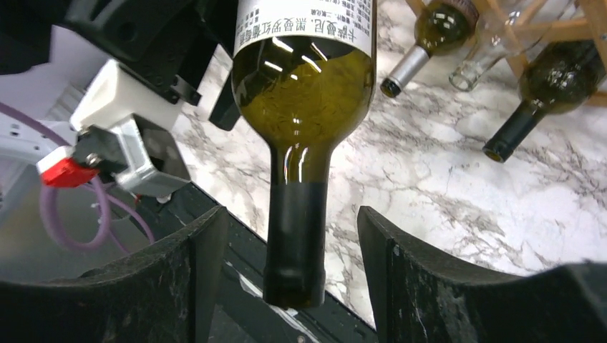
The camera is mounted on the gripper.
Question: Are the parallel jaws to the left of the green bottle at 563,75? Reply YES or NO.
Answer: YES

Question: Is the wine rack at 587,28 to the left or right of the gripper in the image?
Answer: right

